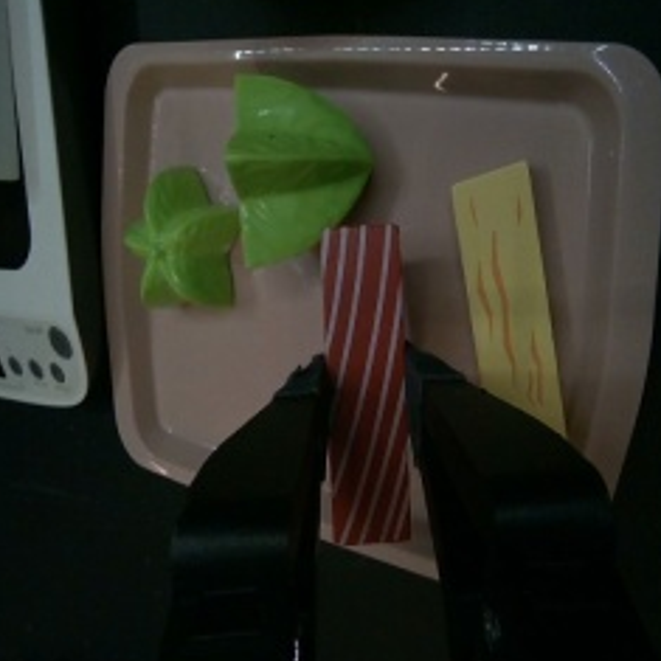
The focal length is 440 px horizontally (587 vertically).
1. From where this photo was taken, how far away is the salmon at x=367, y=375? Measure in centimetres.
13.0 centimetres
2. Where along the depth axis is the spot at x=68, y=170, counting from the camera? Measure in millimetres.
192 millimetres
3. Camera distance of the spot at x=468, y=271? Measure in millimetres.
153 millimetres
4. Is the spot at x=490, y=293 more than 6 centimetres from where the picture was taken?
Yep
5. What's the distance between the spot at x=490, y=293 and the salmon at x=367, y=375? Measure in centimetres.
5.3 centimetres
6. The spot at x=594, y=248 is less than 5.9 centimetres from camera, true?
Nope
